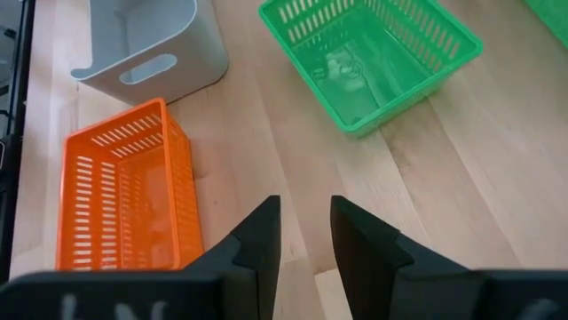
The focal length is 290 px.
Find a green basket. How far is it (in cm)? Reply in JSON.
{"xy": [375, 50], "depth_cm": 27.6}
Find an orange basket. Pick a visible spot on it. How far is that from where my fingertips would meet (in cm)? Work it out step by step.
Where the fingertips would meet: pixel (312, 210), depth ≈ 10.9 cm
Orange basket: pixel (129, 218), depth ≈ 29.0 cm
Ahead = object depth − fingertip depth = 29.0 − 10.9 = 18.1 cm
Right of the fingertips ≈ -16.8 cm
Down from the fingertips ≈ 3.9 cm
Straight-line distance = √(ahead² + right² + down²) = √(18.1² + (-16.8)² + 3.9²) = 25.0 cm
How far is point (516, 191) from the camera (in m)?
0.21
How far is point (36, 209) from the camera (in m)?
0.33
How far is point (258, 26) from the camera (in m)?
0.33
